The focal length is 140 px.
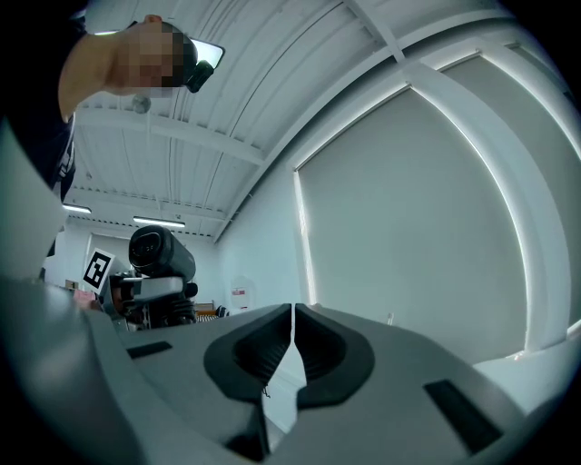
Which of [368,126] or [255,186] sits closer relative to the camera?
[368,126]

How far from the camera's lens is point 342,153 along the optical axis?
1231 millimetres

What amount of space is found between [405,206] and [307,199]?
987 millimetres

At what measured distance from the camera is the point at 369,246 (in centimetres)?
94.1

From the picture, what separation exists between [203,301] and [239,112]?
4781 mm

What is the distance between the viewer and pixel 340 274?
42.62 inches

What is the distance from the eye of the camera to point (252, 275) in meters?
2.015

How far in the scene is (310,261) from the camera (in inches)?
53.13

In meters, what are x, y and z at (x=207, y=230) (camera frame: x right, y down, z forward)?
(-2.660, -0.104, 3.939)

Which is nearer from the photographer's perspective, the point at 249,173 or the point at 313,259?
the point at 313,259

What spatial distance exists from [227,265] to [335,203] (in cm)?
297.3

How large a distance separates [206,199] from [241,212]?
800 millimetres

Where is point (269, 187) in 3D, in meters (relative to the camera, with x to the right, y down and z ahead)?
(-0.335, -0.684, 1.967)

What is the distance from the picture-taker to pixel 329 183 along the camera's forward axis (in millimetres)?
1321

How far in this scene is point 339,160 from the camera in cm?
125.8

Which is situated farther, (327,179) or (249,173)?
(249,173)

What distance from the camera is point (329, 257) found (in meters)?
1.192

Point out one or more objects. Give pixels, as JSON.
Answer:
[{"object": "hair dryer", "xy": [162, 258]}]
